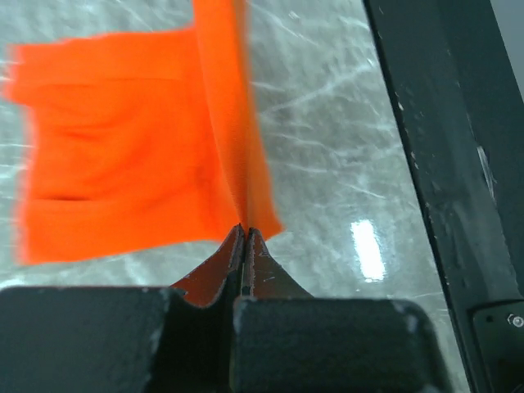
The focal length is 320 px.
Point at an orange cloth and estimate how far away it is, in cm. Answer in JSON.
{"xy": [146, 159], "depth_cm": 33.9}
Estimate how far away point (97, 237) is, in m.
0.338
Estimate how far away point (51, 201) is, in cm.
34.4
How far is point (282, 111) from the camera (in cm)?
34.0
